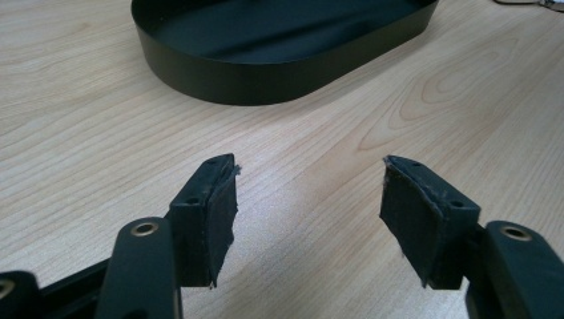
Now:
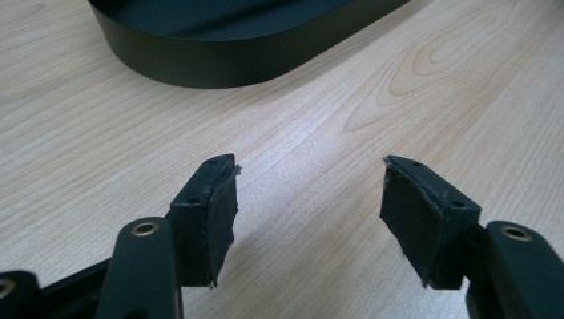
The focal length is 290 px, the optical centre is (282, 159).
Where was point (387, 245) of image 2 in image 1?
[397, 254]
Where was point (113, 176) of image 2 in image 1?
[151, 179]
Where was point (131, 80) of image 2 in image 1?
[166, 94]
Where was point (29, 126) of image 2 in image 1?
[77, 131]
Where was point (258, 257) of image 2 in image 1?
[280, 258]
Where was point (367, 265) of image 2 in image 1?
[379, 271]
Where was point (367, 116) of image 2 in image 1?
[379, 137]
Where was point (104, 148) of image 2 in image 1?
[142, 153]
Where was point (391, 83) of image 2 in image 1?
[402, 108]
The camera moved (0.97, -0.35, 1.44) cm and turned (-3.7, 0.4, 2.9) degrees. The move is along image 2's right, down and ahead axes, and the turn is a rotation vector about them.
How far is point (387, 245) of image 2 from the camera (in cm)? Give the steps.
Same point in image 1: (397, 254)
Lens distortion: small
Without the rotation = (397, 254) rotated by (3.7, -0.4, -2.9) degrees = (397, 228)
Parallax in y = 228 - 245 = -17 px
Pixels from centre = 228 - 159 = 69 px
Depth = (focal length * move down - pixels from centre * move ahead) / parallax = (290 * (-0.35) - 69 * 1.44) / (-17) = (-101.5 - 99.36) / (-17) = -200.86 / (-17) = 11.8 cm
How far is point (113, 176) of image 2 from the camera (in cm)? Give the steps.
Same point in image 1: (151, 179)
Lens distortion: small
Without the rotation = (151, 179) rotated by (3.7, -0.4, -2.9) degrees = (150, 167)
Parallax in x = 150 - 113 = 37 px
Pixels from centre = 150 - 282 = -132 px
Depth = (focal length * move right - pixels from centre * move ahead) / parallax = (290 * 0.97 - (-132) * 1.44) / 37 = (281.3 - (-190.08)) / 37 = 471.38 / 37 = 12.7 cm
